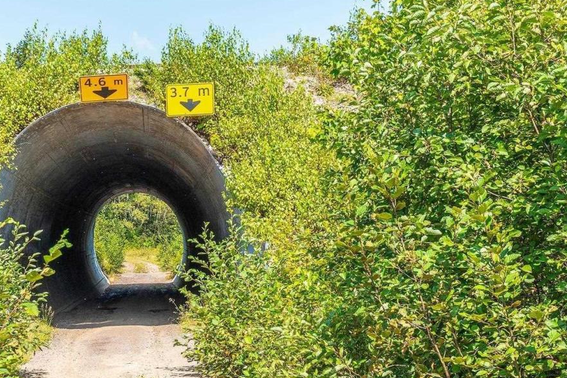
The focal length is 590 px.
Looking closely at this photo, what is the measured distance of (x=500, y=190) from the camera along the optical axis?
5745mm

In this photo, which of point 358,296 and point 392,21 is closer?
point 358,296

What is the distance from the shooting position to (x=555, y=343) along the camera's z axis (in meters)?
5.06

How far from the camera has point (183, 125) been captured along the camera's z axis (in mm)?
16144

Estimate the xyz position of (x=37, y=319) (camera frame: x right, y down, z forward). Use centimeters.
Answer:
(-639, 337, 1440)

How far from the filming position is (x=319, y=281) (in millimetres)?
7219

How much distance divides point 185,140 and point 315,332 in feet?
36.9

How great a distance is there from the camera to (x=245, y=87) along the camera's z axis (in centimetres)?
1851

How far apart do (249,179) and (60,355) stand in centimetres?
655

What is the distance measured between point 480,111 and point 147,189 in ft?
84.8

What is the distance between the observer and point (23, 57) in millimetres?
18728

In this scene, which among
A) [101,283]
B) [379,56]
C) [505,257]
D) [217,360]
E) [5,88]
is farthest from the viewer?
[101,283]

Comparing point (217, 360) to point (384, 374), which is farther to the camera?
point (217, 360)

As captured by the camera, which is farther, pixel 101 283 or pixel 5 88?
pixel 101 283

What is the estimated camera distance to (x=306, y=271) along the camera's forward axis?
23.4 feet

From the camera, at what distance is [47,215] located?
71.4ft

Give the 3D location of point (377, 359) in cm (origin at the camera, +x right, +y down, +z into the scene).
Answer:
(94, 173, 607)

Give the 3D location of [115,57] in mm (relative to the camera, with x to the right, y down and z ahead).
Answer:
(-5589, -4350, 19321)

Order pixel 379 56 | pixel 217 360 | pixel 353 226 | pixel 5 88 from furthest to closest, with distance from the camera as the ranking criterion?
1. pixel 5 88
2. pixel 217 360
3. pixel 379 56
4. pixel 353 226

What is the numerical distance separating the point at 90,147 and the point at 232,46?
5.98 metres

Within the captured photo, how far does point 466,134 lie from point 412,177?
65 centimetres

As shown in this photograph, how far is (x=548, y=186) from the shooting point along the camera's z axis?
5.45m

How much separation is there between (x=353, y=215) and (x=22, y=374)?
30.6ft
